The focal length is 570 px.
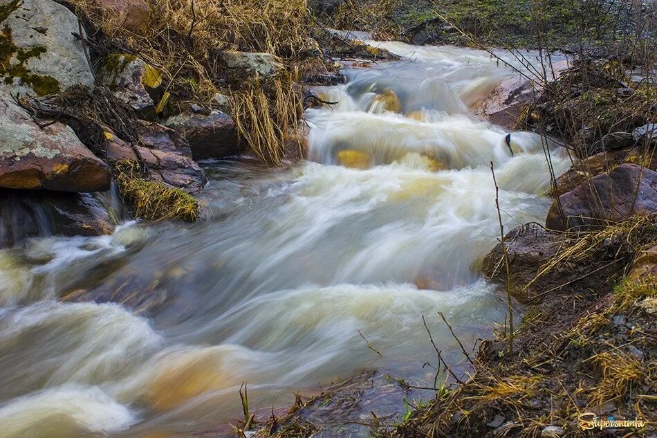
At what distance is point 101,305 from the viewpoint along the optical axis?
397cm

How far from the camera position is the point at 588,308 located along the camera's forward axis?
2861 mm

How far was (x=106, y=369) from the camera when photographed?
3387 mm

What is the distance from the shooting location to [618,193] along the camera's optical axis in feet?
12.5

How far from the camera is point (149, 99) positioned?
237 inches

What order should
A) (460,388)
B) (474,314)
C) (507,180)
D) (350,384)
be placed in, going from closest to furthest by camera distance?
(460,388) < (350,384) < (474,314) < (507,180)

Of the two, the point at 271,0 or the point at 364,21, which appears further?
the point at 364,21

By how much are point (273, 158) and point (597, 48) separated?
4929 mm

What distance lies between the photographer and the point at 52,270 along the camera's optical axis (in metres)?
4.30

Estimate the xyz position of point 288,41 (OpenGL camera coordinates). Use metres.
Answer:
(-0.61, 2.66, -8.53)

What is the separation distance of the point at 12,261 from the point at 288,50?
5.42m

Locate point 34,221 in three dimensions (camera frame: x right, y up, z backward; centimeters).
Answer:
(-235, -2, -457)

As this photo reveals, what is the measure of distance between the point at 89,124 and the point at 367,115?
382cm

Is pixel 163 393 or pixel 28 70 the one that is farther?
pixel 28 70

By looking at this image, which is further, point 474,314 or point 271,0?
point 271,0

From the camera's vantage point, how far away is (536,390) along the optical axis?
6.89ft

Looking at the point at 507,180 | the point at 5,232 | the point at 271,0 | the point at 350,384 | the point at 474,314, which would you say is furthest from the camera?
the point at 271,0

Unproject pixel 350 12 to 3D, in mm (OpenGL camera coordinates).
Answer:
(511, 4685, -12953)

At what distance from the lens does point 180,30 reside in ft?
23.3

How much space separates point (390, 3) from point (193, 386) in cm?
1204

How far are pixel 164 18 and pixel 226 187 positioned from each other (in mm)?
2563

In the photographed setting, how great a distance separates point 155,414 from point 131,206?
267 centimetres

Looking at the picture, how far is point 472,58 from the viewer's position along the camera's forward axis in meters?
10.4
